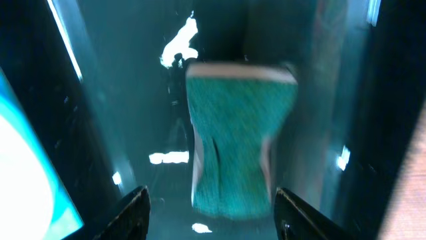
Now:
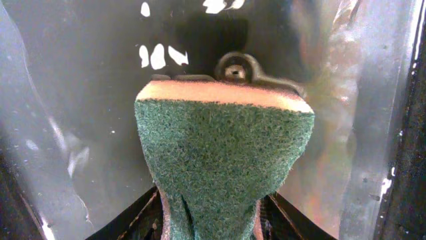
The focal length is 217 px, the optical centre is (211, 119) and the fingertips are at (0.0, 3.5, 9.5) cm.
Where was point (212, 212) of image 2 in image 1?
[232, 147]
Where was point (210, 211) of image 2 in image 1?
[230, 146]
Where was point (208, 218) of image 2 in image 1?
[229, 150]
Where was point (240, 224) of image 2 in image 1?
[251, 154]
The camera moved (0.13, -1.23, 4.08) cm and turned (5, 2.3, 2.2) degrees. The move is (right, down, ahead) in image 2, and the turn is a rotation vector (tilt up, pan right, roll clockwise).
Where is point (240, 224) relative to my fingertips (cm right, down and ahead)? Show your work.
Match in image 1: (251, 154)
Lens distortion: small
With the camera's turn undone = (251, 154) rotated by (-5, -2.3, -2.2) degrees = (244, 172)
Parallax in y = 172 - 224 = -52 px
Pixels from centre = 172 - 119 = 53 px
Depth = (focal length × move down - pixels from centre × move ahead) / parallax = (217 × (-1.23) - 53 × 4.08) / (-52) = (-266.91 - 216.24) / (-52) = -483.15 / (-52) = 9.3 cm
Right of the camera = (x - centre x) × depth / focal length = (240 - 211) × 9.3 / 217 = 1.2 cm
Down from the camera = (y - centre y) × depth / focal length = (224 - 119) × 9.3 / 217 = 4.5 cm
From the fingertips = (right, down, depth) - fingertips = (1.2, 4.5, 9.3) - (0.0, 3.5, 9.5) = (1.2, 1.0, -0.2) cm
Would closing now pinch that exact spot? yes
